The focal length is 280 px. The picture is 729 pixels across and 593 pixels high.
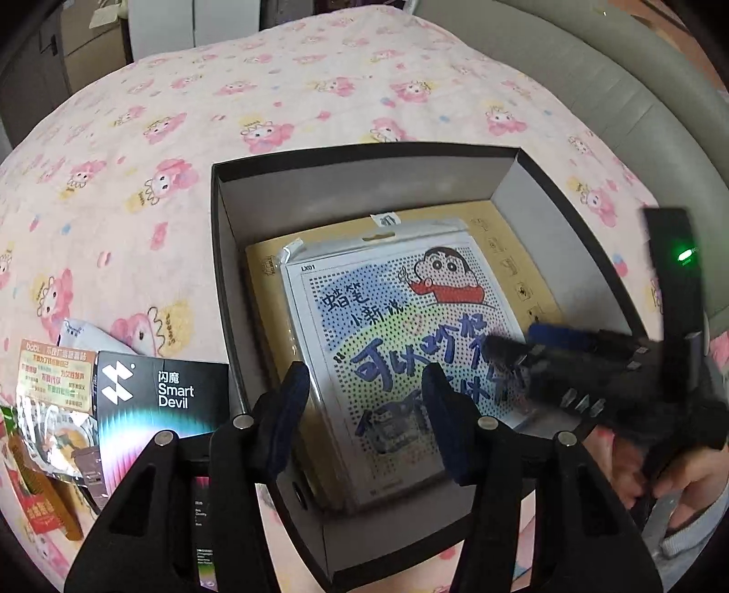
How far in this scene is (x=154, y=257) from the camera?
207 mm

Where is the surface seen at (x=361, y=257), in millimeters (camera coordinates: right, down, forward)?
(-1, -29, 201)

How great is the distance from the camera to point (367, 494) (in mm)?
140

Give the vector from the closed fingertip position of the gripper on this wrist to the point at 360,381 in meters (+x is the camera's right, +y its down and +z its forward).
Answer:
(-0.001, 0.015, 0.032)

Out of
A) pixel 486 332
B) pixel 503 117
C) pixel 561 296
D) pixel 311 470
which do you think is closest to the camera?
pixel 311 470

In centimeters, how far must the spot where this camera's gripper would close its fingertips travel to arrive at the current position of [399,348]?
4.8

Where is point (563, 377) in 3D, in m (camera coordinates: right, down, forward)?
(0.095, 0.037, 0.104)

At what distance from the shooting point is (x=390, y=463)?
15.0cm

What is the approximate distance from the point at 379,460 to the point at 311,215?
18.6 cm

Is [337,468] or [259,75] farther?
[259,75]

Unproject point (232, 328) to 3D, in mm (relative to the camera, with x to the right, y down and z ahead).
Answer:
(-54, 12, 107)

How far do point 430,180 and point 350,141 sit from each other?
0.154 metres

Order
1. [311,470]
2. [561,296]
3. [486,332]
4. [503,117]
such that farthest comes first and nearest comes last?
[503,117], [561,296], [486,332], [311,470]

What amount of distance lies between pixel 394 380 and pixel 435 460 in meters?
0.061

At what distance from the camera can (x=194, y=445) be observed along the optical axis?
0.212 ft

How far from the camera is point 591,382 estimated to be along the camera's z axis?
0.313 feet

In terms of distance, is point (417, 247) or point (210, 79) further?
point (210, 79)

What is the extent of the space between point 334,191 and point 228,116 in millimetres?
288

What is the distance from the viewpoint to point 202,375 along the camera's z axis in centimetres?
15.5

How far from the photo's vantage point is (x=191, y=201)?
241mm

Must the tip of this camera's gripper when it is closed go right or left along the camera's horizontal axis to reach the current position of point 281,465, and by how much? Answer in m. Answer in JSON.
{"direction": "left", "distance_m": 0.024}

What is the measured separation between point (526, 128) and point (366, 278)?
42.9 centimetres

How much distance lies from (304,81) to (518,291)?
502mm

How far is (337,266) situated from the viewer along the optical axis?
7.56 inches

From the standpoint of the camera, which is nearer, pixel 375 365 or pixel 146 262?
pixel 375 365

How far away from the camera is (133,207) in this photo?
0.736 ft

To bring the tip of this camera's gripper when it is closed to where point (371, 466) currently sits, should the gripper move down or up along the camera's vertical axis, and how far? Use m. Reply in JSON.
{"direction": "down", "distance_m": 0.067}
